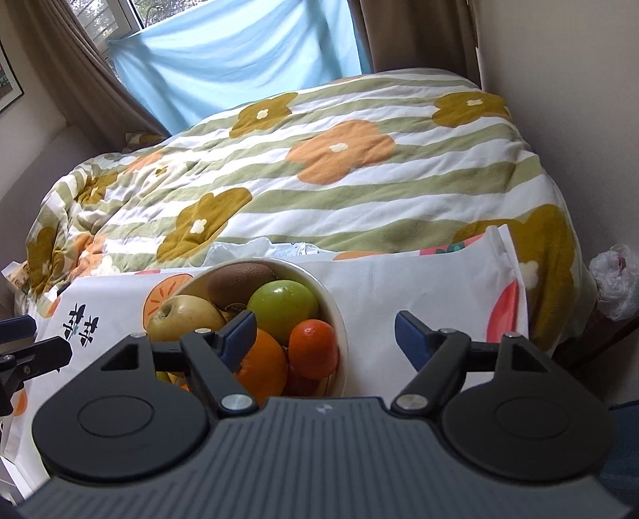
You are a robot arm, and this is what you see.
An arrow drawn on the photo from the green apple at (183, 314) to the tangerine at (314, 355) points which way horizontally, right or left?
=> right
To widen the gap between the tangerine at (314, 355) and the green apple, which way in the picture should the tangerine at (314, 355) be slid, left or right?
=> right
